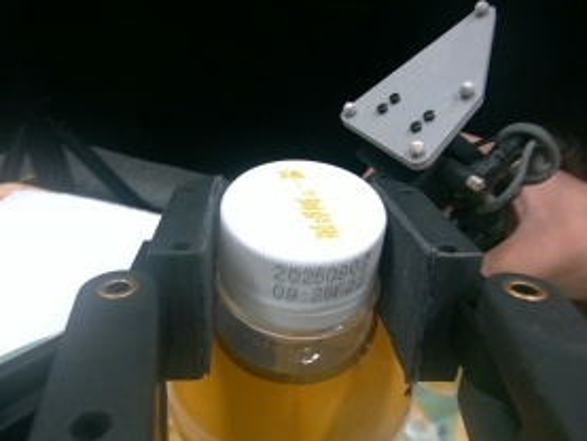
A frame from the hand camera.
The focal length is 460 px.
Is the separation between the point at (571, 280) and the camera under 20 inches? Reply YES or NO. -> YES
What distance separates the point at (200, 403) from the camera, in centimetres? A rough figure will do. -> 10 centimetres
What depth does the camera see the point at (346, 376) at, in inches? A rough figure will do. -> 4 inches
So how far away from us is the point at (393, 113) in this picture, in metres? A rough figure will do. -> 0.22 metres
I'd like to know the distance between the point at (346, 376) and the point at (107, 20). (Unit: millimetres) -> 1343 millimetres
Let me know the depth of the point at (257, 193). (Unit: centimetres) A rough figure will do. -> 10 centimetres
